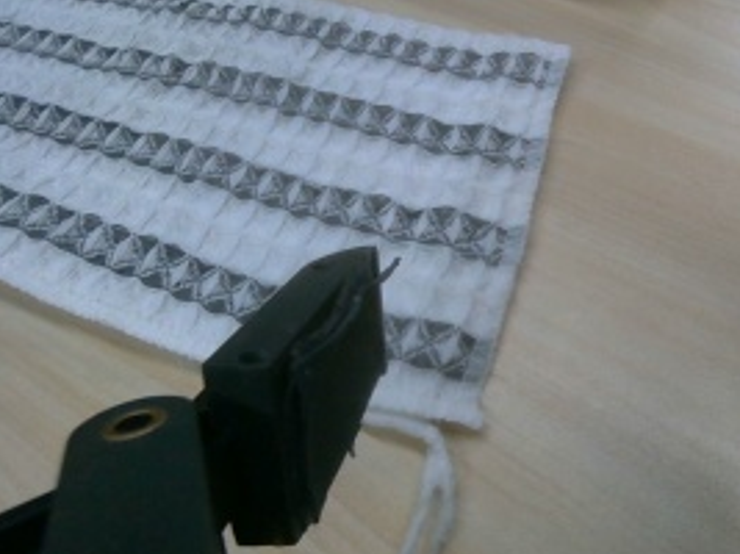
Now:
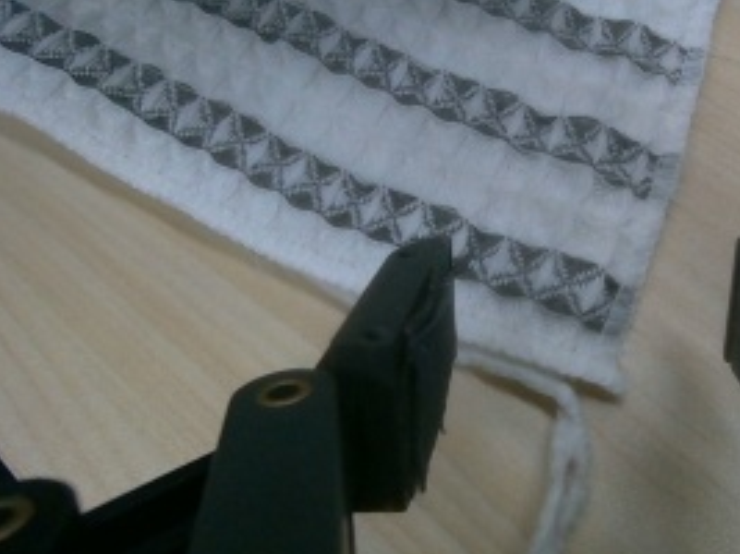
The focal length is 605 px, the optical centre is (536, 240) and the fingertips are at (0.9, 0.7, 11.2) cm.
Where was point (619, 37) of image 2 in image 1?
[474, 138]
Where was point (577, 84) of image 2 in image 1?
[440, 181]
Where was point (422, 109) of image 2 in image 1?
[313, 219]
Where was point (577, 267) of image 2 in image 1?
[437, 329]
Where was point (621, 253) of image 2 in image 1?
[476, 313]
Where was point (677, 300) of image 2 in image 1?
[528, 346]
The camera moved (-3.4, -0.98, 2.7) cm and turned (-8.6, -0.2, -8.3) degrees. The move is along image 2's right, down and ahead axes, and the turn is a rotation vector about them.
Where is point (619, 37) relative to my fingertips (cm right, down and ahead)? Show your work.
In image 1: (474, 138)
Lens distortion: small
Corrected for the turn = (474, 138) rotated by (8.6, 0.2, 8.3) degrees = (496, 34)
Shift in x = 496 − 619 = -123 px
Pixels from centre = 496 − 536 = -40 px
Depth = (focal length × move right − pixels from centre × move ahead) / shift = (605 × (-3.4) − (-40) × 2.7) / (-123) = (-2057 − (-108)) / (-123) = -1949 / (-123) = 15.8 cm
Right of the camera = (x − centre x) × depth / focal length = (619 − 536) × 15.8 / 605 = 2.2 cm
Down from the camera = (y − centre y) × depth / focal length = (37 − 240) × 15.8 / 605 = -5.3 cm
Offset = (right, down, depth) − fingertips = (2.2, -5.3, 15.8) − (0.9, 0.7, 11.2) = (1.3, -6.0, 4.6) cm
Between the fingers? no
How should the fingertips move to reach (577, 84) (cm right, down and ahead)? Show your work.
In image 1: (440, 181)
Lens distortion: small
Corrected for the turn = (440, 181) rotated by (8.6, 0.2, 8.3) degrees = (456, 74)
Shift in x = 456 − 577 = -121 px
Pixels from centre = 456 − 536 = -80 px
Depth = (focal length × move right − pixels from centre × move ahead) / shift = (605 × (-3.4) − (-80) × 2.7) / (-121) = (-2057 − (-216)) / (-121) = -1841 / (-121) = 15.2 cm
Right of the camera = (x − centre x) × depth / focal length = (577 − 536) × 15.2 / 605 = 1.0 cm
Down from the camera = (y − centre y) × depth / focal length = (84 − 240) × 15.2 / 605 = -3.9 cm
Offset = (right, down, depth) − fingertips = (1.0, -3.9, 15.2) − (0.9, 0.7, 11.2) = (0.1, -4.6, 4.0) cm
Between the fingers? no
